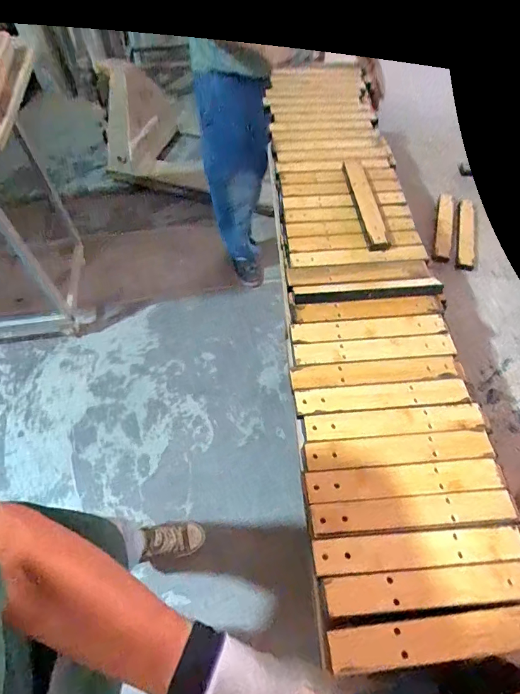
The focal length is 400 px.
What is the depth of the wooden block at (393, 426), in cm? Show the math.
Opposite edges: (304, 429), (481, 415)
Actual size ~ 18.1 cm
Size in pixels = sqrt((481 - 304)**2 + (429 - 415)**2) = 178 px
Depth = focal length * actual size / size in pixels = 400 * 18.1 / 178 = 40.7 cm
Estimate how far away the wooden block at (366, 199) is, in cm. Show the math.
Opposite edges: (350, 160), (382, 249)
Actual size ~ 13.4 cm
Size in pixels = sqrt((382 - 350)**2 + (249 - 160)**2) = 95 px
Depth = focal length * actual size / size in pixels = 400 * 13.4 / 95 = 56.4 cm
